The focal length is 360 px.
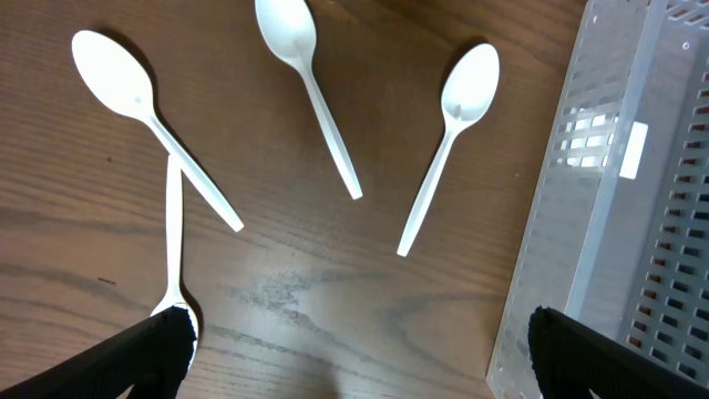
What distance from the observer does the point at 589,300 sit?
11.79 inches

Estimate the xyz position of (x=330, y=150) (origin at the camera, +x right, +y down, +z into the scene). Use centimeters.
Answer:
(-2.1, -3.8, 27.2)

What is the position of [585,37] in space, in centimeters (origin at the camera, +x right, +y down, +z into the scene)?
(17.1, -12.2, 26.7)

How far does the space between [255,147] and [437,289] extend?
180mm

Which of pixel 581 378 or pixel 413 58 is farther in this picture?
pixel 413 58

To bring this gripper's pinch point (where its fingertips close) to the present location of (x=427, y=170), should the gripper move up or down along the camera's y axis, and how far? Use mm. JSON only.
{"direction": "up", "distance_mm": 57}

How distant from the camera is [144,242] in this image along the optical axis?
267 mm

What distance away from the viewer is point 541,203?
0.902 feet

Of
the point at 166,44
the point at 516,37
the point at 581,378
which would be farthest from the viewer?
the point at 516,37

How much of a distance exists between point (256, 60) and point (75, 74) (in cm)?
12.8

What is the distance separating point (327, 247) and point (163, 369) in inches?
7.73

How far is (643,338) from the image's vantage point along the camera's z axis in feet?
0.93

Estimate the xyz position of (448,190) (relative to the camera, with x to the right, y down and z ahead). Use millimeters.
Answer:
(71, -8, 283)

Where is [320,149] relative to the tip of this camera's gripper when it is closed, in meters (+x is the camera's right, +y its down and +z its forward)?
(-0.027, -0.072, 0.177)

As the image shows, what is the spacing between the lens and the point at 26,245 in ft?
0.85

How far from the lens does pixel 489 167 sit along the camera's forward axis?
0.28 metres

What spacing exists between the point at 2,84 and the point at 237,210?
0.18 metres

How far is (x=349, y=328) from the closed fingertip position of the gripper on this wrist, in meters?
0.20

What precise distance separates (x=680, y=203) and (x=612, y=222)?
0.154 feet

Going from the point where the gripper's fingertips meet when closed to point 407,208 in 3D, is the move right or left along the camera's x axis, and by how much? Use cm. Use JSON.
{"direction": "right", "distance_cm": 3.9}

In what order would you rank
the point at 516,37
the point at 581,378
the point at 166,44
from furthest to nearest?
the point at 516,37
the point at 166,44
the point at 581,378

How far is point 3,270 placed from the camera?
261mm

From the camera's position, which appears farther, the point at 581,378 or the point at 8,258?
the point at 8,258

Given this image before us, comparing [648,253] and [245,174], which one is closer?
[245,174]

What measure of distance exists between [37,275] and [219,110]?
18.2cm

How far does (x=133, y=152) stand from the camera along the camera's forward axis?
26.1 centimetres

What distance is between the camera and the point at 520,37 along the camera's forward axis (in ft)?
0.91
